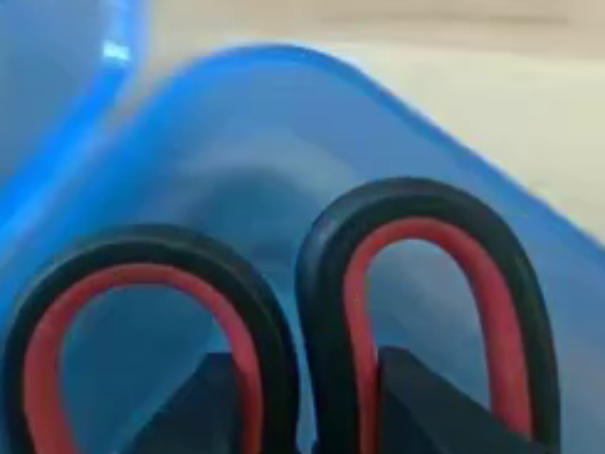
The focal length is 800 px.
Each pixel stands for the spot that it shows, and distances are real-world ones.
direct distance the spot at 564,144–the spot at 393,400: 4.3 inches
farther object (the spot at 393,400 | the spot at 45,57): the spot at 45,57
the spot at 564,144 camera depth: 7.1 inches
the spot at 467,321 depth (from camera): 6.5 inches
